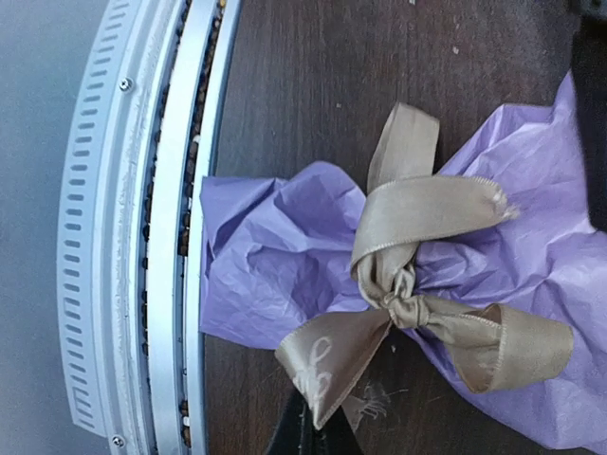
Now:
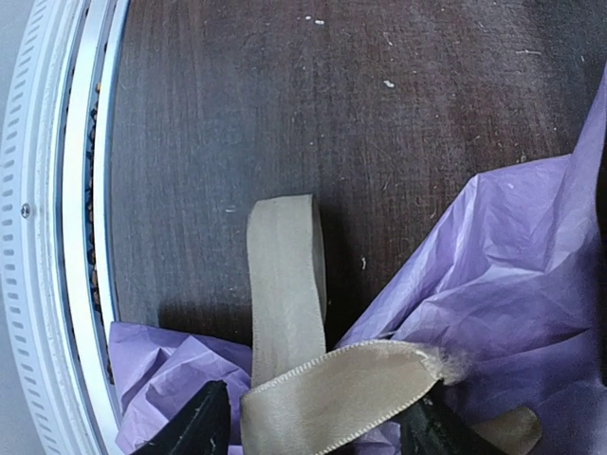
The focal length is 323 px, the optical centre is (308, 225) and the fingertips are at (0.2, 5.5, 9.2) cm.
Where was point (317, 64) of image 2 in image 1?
[409, 26]
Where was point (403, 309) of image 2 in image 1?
[466, 162]
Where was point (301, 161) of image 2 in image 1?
[395, 84]
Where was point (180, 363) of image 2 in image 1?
[311, 175]
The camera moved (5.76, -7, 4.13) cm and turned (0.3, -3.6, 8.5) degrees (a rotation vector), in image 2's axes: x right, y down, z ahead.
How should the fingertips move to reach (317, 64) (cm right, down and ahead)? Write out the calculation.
Same point in image 1: (409, 26)
Lens distortion: too large to triangulate
Depth by eye ≈ 14.5 cm
Right of the camera ≈ 0.4 cm
Down from the camera ≈ -7.9 cm
From the fingertips = (right, down, depth) - fingertips = (0.4, -7.9, 14.5) - (0.2, 5.5, 9.2) = (0.2, -13.4, 5.3) cm
Is that point where the fingertips would close? no
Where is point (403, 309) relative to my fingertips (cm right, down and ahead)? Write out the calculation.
Same point in image 1: (466, 162)
Lens distortion: too large to triangulate
Depth by eye ≈ 9.8 cm
Right of the camera ≈ 3.1 cm
Down from the camera ≈ 2.7 cm
From the fingertips = (right, down, depth) - fingertips = (3.1, 2.7, 9.8) - (0.2, 5.5, 9.2) = (2.9, -2.8, 0.6) cm
Is that point where the fingertips would close? no
